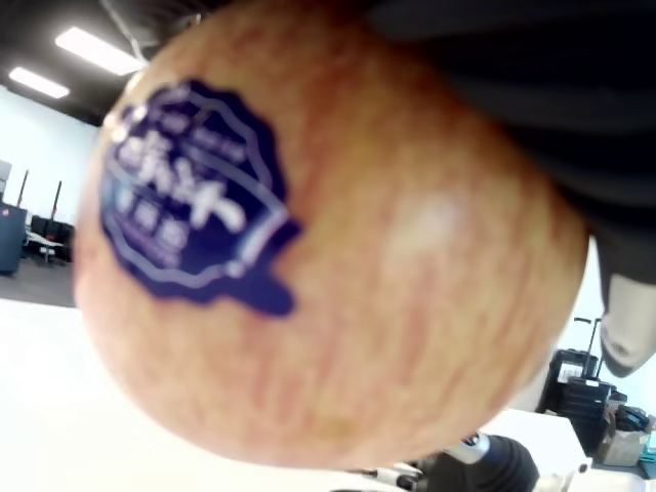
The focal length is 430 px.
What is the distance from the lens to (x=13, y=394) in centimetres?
25.8

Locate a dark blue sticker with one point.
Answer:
(190,200)
